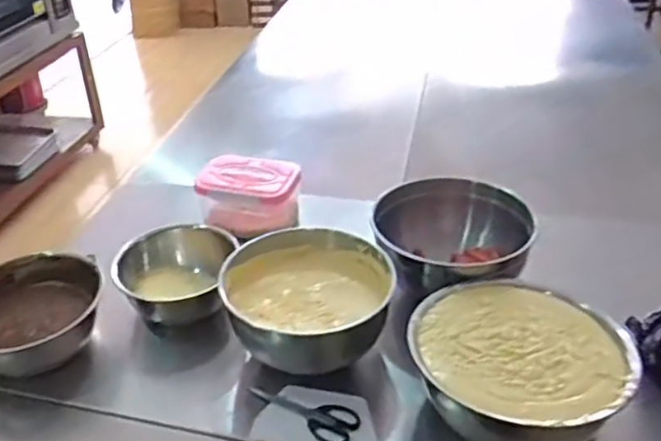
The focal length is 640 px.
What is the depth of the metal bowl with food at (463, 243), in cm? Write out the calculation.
Opposite edges: (373, 233), (536, 233)
Real span ≈ 30.7 cm
Span in the image = 536 - 373 = 163 px
Distance from the camera = focal length × real span / span in the image = 640 × 30.7 / 163 = 120.5 cm
